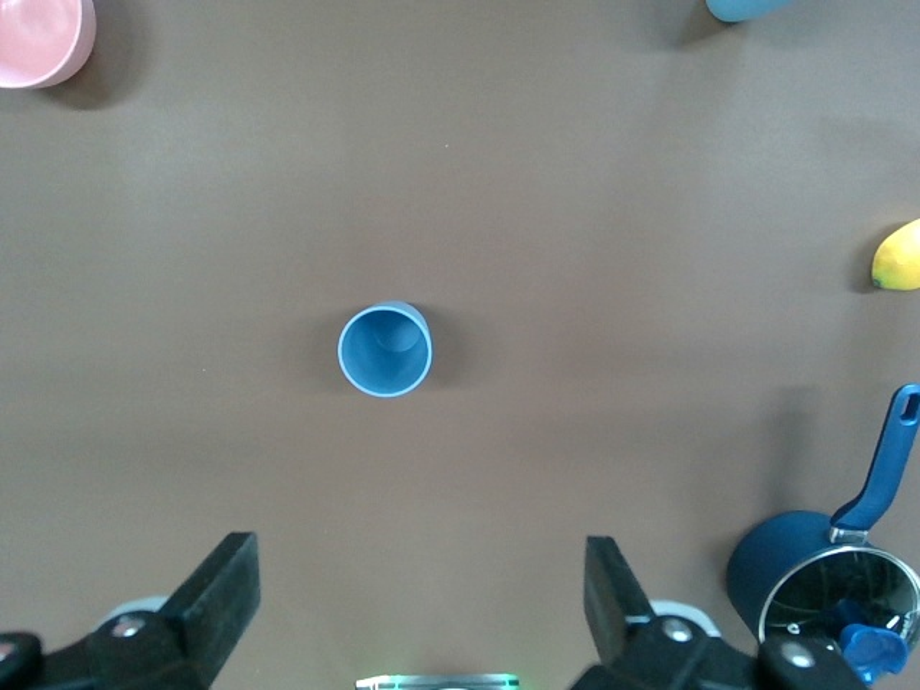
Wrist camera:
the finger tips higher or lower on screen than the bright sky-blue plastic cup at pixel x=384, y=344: lower
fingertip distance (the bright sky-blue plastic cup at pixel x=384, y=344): 412 mm
